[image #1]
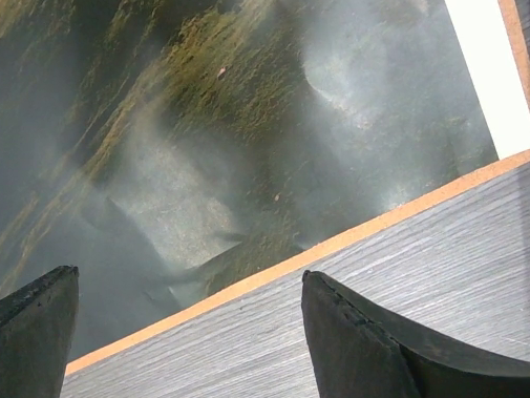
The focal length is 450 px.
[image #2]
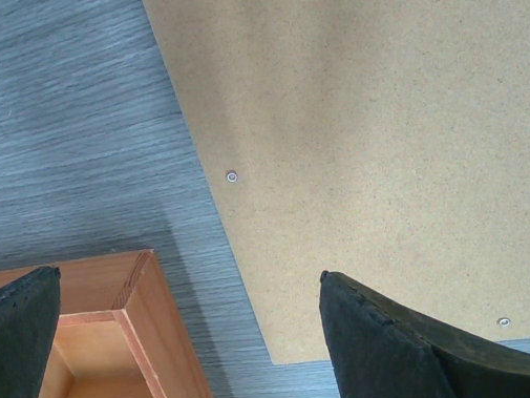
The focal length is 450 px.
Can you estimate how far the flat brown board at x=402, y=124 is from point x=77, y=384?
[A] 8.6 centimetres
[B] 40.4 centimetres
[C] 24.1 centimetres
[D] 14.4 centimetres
C
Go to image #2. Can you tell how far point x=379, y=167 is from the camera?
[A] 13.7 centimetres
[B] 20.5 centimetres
B
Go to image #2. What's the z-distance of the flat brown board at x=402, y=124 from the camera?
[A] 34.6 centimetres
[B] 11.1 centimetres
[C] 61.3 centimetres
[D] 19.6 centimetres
D
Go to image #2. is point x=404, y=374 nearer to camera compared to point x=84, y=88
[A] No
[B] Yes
B
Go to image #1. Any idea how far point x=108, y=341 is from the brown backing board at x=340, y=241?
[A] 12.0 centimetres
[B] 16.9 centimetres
A
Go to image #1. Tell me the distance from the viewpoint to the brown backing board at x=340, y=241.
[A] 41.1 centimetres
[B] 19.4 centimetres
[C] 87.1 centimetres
B
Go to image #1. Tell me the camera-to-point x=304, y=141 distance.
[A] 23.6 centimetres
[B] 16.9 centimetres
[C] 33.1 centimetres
B
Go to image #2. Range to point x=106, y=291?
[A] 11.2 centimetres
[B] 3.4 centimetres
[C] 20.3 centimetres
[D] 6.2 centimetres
C
